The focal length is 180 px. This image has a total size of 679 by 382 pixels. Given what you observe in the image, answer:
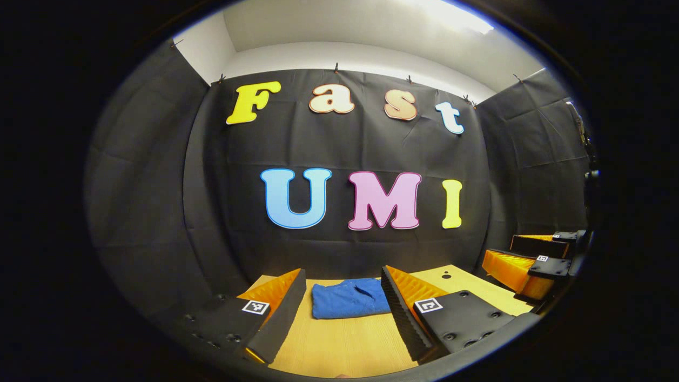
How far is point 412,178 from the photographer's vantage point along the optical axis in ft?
2.715

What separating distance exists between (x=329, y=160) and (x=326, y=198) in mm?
209

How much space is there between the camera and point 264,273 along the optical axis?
2.574 ft

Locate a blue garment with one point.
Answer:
[349, 297]

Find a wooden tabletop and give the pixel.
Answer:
(341,346)

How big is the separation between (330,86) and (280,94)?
0.297m

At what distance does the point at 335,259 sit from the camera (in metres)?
0.800

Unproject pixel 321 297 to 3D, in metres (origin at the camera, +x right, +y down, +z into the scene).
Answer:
(-0.071, 0.473, 0.556)

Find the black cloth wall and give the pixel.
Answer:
(158, 213)

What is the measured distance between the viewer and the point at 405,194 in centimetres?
82.3

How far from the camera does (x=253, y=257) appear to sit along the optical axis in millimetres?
784

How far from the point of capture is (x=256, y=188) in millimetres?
797

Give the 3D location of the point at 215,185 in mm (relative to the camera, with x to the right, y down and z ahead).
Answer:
(-690, -44, 786)

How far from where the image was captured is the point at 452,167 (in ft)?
2.773

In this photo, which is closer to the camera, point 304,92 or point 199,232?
point 199,232

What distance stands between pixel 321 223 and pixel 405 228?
0.424 meters

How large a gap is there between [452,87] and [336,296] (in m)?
1.731

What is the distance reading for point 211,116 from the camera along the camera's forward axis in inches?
31.14
